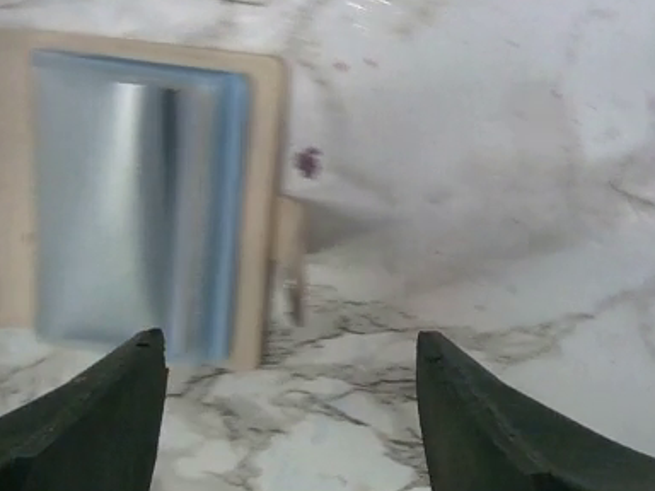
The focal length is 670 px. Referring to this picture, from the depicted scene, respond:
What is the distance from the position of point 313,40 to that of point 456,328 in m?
0.099

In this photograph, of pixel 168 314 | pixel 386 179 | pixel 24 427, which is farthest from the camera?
pixel 168 314

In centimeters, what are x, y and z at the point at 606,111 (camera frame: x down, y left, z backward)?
(-3.7, -7.7, -18.6)

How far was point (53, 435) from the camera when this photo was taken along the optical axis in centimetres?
8.9

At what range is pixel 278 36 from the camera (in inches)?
7.81

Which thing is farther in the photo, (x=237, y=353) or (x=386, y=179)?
(x=237, y=353)

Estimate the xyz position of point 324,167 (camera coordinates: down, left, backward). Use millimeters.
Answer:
(-24, 1, -207)

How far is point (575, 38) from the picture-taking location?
183mm

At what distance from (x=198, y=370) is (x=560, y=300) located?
0.409 feet

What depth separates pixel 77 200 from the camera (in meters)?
0.212

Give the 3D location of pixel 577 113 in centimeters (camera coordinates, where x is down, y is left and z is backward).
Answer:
(-3.7, -7.0, -18.8)

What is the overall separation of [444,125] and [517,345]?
0.073 metres

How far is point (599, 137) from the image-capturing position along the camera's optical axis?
0.618ft

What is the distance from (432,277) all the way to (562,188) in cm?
4.6

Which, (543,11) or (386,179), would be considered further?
(386,179)

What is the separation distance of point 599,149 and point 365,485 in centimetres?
13.8

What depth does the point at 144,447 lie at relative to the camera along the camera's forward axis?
0.430 ft

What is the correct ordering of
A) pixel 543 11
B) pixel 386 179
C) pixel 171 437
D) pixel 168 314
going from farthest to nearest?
pixel 171 437
pixel 168 314
pixel 386 179
pixel 543 11

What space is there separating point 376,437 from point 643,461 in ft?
0.522

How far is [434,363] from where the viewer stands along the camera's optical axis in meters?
0.132

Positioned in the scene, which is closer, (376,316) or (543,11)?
(543,11)

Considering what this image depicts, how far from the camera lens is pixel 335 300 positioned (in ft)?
0.719

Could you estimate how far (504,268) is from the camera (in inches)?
8.06
